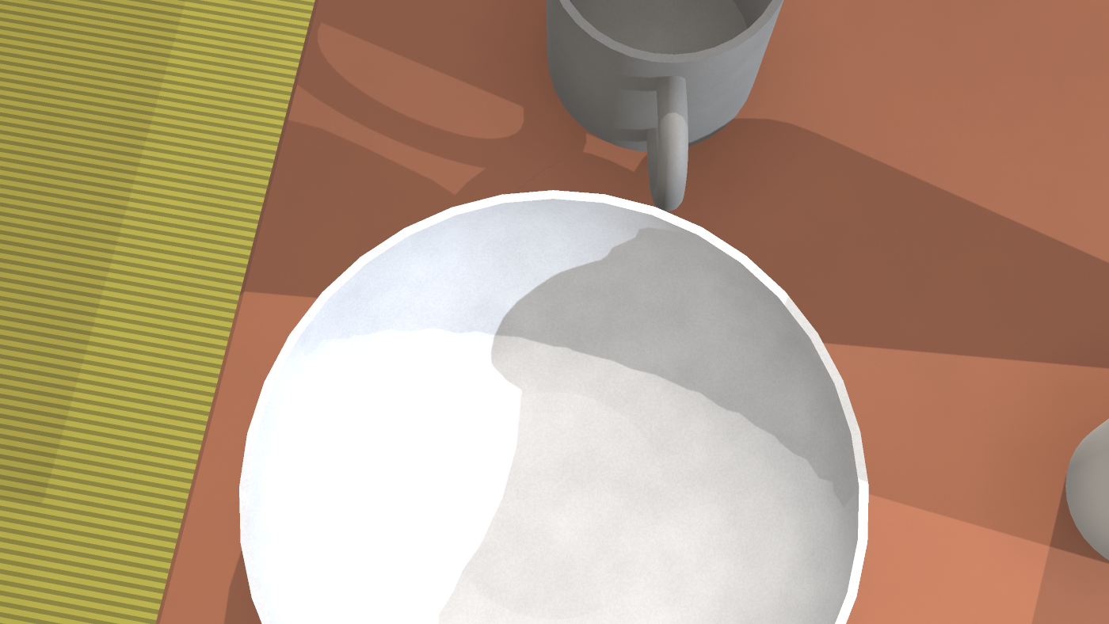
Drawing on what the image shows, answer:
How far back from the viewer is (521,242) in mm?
426

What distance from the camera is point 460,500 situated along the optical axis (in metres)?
0.43

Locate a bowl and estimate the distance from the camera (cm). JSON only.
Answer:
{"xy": [554, 433], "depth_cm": 43.8}

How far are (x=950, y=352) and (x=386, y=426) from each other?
205 millimetres

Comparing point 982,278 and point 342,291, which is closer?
point 342,291

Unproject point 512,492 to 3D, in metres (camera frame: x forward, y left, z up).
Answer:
(0.432, 0.015, -0.063)

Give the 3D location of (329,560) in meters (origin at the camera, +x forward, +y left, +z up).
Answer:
(0.410, 0.075, -0.082)

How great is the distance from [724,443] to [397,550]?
0.12 meters

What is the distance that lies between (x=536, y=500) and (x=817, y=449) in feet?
0.32

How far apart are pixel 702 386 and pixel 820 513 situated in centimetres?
6.1

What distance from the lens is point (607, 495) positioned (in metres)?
0.43

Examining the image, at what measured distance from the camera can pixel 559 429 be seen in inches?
17.25

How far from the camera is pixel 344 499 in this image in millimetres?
420

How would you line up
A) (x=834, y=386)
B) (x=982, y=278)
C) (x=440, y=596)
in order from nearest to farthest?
(x=834, y=386) → (x=440, y=596) → (x=982, y=278)

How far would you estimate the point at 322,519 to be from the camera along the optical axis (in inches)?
16.26

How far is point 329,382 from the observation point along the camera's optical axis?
0.42 meters

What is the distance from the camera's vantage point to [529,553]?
0.43 m

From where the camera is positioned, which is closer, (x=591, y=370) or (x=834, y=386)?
(x=834, y=386)
